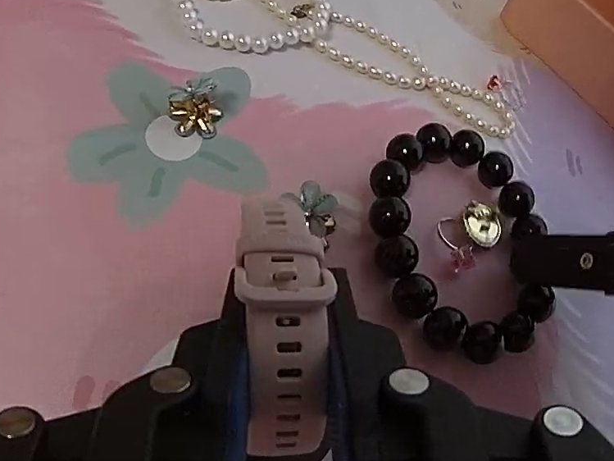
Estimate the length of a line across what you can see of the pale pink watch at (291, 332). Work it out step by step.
Actual size: about 1.6 cm
Edges: (246, 336), (328, 329)
Apparent size = sqrt((328 - 246)^2 + (336 - 329)^2) = 82 px
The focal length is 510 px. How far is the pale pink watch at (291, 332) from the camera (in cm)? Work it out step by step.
Depth = focal length * actual size / apparent size = 510 * 1.6 / 82 = 10.0 cm
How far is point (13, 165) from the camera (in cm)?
16.4
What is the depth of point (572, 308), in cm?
17.7
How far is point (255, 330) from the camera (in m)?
0.094
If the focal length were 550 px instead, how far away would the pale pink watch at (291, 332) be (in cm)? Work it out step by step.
Depth = focal length * actual size / apparent size = 550 * 1.6 / 82 = 10.7 cm
